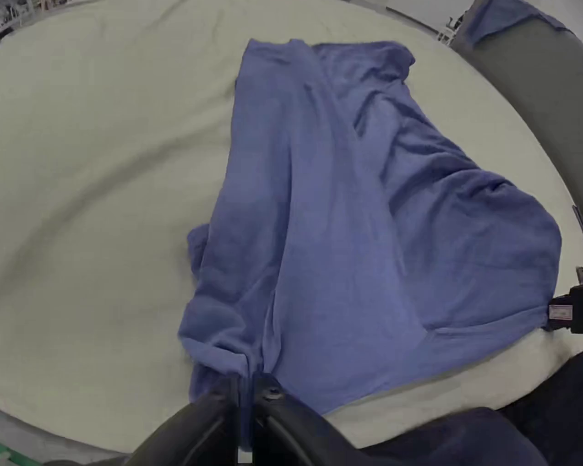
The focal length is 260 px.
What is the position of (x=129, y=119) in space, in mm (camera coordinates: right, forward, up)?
(-151, 207, 117)

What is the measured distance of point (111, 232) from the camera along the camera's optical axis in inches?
6.06

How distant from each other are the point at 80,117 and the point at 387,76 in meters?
0.410

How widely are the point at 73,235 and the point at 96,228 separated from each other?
21 millimetres

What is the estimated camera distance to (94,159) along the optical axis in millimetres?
176

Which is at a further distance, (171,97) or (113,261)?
(171,97)

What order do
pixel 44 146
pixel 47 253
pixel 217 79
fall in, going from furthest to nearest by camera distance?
1. pixel 217 79
2. pixel 44 146
3. pixel 47 253

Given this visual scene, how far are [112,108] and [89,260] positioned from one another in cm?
17.5

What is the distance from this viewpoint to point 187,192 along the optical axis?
0.601 ft

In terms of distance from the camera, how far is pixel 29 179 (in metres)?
0.149

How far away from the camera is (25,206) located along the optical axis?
0.138 meters

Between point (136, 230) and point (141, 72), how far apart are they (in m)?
0.239

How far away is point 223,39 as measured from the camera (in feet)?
1.115

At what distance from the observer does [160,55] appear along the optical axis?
0.285 m

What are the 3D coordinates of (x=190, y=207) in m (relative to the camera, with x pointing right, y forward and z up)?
(-0.072, 0.179, 0.020)

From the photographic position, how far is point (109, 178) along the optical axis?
6.71 inches

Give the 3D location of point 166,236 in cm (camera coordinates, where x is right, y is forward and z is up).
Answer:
(-8.6, 16.5, -0.1)

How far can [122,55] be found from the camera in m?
0.276

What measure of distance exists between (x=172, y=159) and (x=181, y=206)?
0.155 feet

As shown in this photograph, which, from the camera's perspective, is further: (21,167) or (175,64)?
(175,64)

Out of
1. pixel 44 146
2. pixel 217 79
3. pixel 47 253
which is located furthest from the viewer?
pixel 217 79

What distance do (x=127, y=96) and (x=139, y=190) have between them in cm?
14.6
